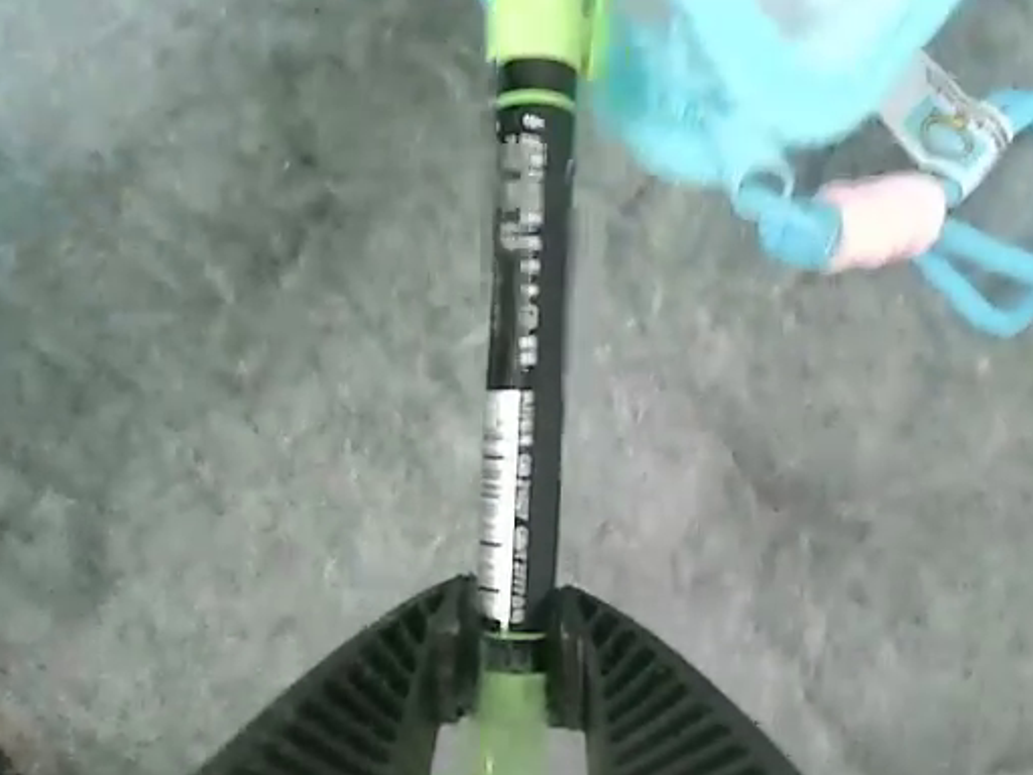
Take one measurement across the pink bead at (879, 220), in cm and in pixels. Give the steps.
Actual size ≈ 2.6 cm
Edges: (842, 226), (944, 212)
Apparent size = √((944 - 842)² + (226 - 212)²) = 103 px
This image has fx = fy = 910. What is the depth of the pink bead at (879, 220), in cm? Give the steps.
Distance from the camera = focal length × actual size / apparent size = 910 × 2.6 / 103 = 23.0 cm
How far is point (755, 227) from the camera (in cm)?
22.4
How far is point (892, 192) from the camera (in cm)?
22.2
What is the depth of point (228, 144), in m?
0.216
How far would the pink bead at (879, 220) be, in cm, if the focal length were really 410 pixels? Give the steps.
Distance from the camera = focal length × actual size / apparent size = 410 × 2.6 / 103 = 10.3 cm
